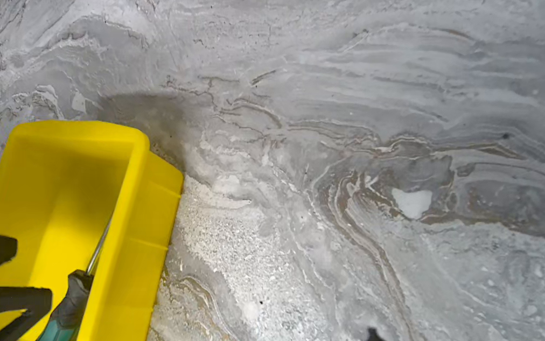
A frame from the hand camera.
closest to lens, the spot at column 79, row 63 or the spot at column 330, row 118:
The spot at column 330, row 118.
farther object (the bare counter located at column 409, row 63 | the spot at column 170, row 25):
The spot at column 170, row 25.
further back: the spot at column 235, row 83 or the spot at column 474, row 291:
The spot at column 235, row 83.
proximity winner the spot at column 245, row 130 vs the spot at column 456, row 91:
The spot at column 456, row 91.
